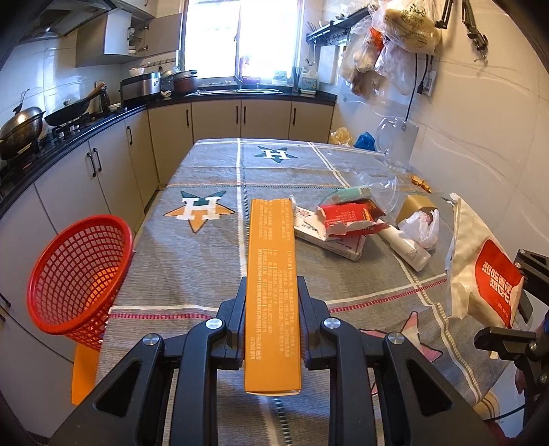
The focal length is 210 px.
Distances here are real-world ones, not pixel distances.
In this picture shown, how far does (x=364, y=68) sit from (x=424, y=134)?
0.506 meters

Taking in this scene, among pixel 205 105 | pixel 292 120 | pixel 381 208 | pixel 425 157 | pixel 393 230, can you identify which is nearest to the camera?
pixel 393 230

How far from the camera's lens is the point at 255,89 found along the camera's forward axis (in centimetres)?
154.4

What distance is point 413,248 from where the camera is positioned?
9.08 inches

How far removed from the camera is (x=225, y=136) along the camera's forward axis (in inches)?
57.13

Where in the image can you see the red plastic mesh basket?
(80, 274)

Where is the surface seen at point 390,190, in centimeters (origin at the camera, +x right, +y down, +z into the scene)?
(18.6, -6.0, 29.2)

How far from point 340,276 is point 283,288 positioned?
15.3cm

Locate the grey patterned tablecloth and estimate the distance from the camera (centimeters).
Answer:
[192, 260], 22.0 centimeters

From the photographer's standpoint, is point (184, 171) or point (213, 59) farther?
point (213, 59)

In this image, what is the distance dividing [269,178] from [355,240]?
0.686 ft

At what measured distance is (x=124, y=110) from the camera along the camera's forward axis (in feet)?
3.207

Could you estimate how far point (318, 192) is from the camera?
14.43 inches

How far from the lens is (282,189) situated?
0.362 meters

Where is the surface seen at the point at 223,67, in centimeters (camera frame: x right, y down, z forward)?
(-47.6, -154.6, 154.8)

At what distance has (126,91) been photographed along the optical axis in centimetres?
103.8

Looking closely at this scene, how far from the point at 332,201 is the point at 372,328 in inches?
6.73

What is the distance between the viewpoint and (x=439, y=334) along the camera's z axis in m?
0.158

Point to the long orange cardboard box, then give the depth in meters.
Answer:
(272,284), 0.093 meters

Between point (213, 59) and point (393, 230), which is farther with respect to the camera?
point (213, 59)
